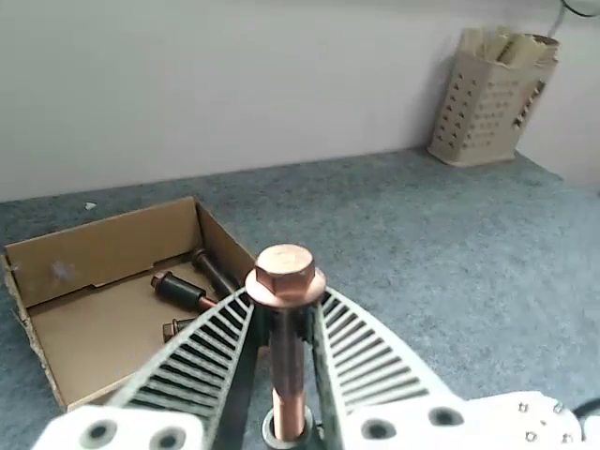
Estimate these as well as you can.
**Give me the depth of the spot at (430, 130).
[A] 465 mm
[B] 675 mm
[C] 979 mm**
B

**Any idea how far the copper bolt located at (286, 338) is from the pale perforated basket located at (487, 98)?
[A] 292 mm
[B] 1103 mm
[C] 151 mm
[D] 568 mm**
D

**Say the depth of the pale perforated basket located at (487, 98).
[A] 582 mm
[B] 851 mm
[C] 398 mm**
A

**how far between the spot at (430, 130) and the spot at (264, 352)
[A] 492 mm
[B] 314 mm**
A

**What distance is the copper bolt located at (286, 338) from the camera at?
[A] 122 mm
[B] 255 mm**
A

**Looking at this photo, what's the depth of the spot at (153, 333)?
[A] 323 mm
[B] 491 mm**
A

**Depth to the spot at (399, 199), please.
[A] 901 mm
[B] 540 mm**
B

